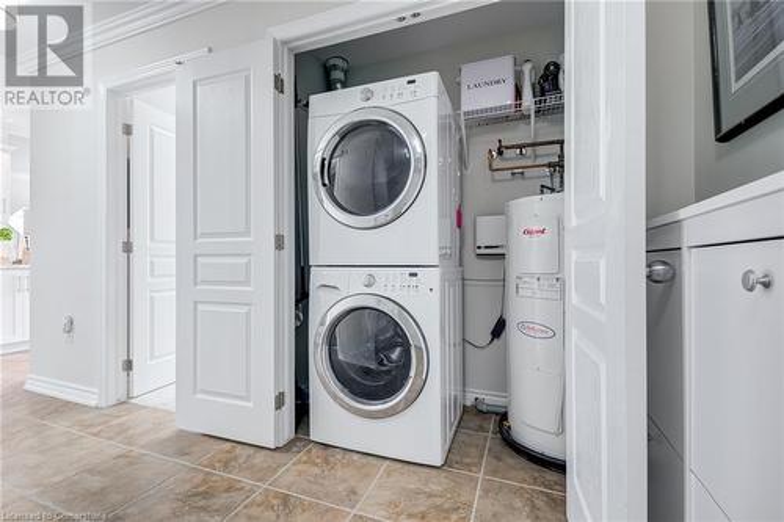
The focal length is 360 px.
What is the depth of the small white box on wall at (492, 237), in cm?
217.4
